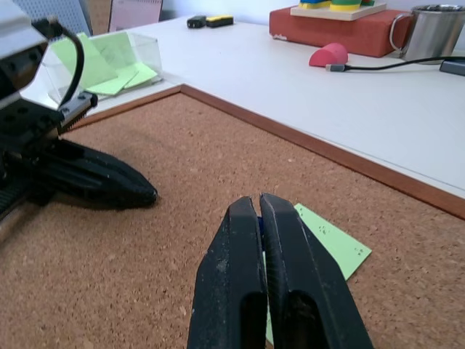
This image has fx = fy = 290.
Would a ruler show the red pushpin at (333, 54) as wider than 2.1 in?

no

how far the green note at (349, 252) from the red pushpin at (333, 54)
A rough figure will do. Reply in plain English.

The red pushpin at (333, 54) lies at a distance from the green note at (349, 252) of about 36 cm.

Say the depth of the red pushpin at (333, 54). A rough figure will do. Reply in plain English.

The camera sees the red pushpin at (333, 54) at a depth of 42 cm.

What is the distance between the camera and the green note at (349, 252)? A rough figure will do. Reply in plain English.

The camera sees the green note at (349, 252) at a depth of 15 cm.

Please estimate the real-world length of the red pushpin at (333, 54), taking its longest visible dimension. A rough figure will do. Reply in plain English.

In real life, the red pushpin at (333, 54) is about 6 cm long.

